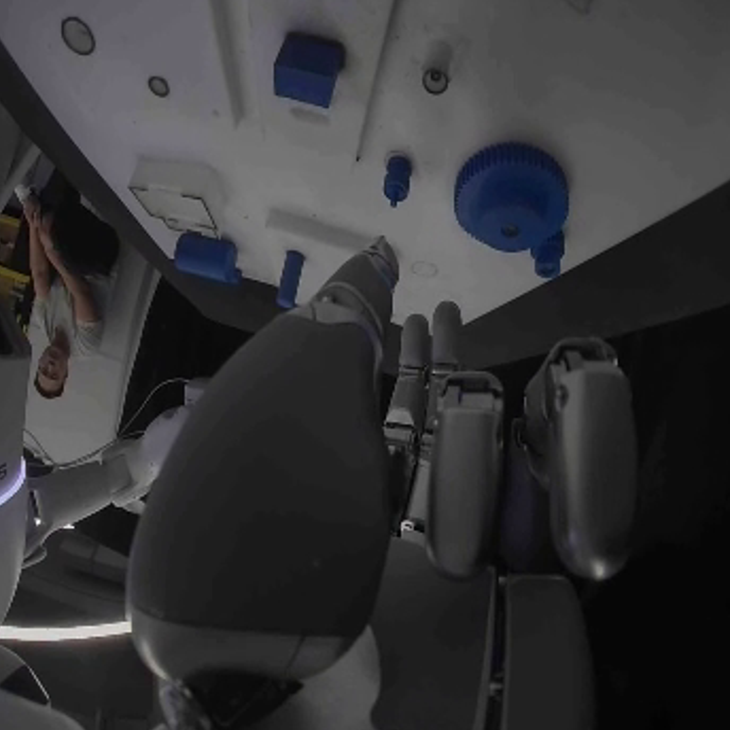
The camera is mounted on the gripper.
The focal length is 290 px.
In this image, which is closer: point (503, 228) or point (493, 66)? Point (493, 66) is nearer.
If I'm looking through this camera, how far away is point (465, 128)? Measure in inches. Maybe 4.5 inches.
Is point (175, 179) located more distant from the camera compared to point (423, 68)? yes
